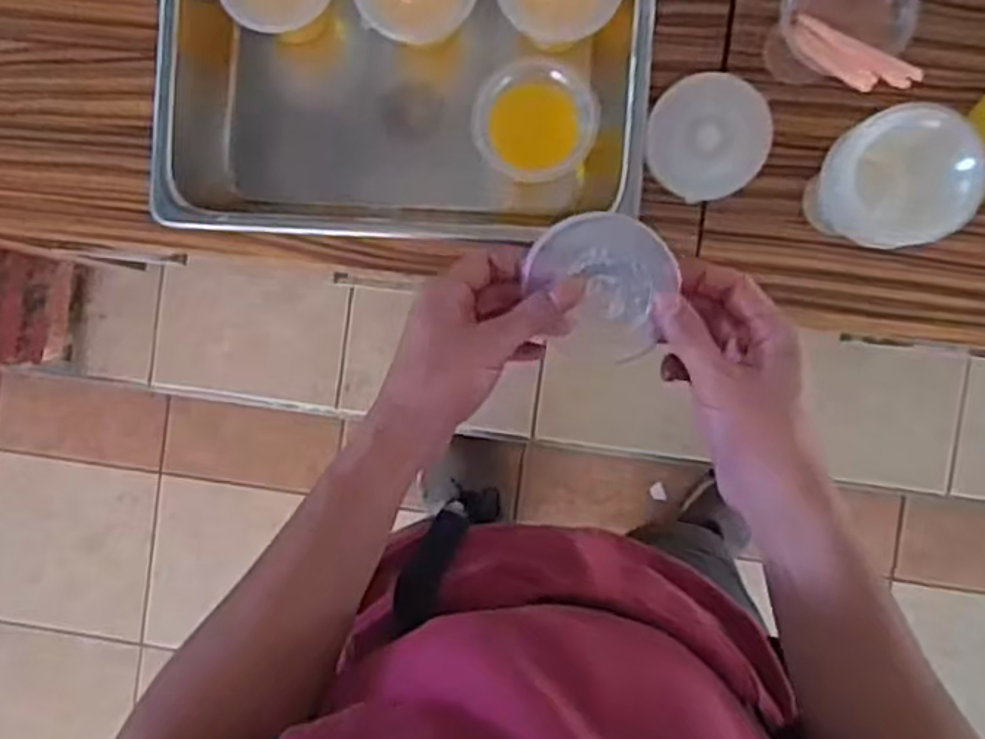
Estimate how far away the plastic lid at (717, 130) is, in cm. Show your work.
Endpoints: (710, 71), (710, 201)
Real size ≈ 10.2 cm
Size in pixels = 201 - 71 = 130 px
Focal length ≈ 890 px
Distance from the camera = focal length · real size / size in pixels = 890 · 10.2 / 130 = 69.8 cm
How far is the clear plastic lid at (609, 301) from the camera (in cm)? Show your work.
Endpoints: (522, 284), (680, 284)
Real size ≈ 9.7 cm
Size in pixels = 680 - 522 = 158 px
Distance from the camera = focal length · real size / size in pixels = 890 · 9.7 / 158 = 54.6 cm
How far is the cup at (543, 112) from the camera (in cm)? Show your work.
Endpoints: (471, 119), (599, 119)
Real size ≈ 9.8 cm
Size in pixels = 599 - 471 = 128 px
Distance from the camera = focal length · real size / size in pixels = 890 · 9.8 / 128 = 68.1 cm
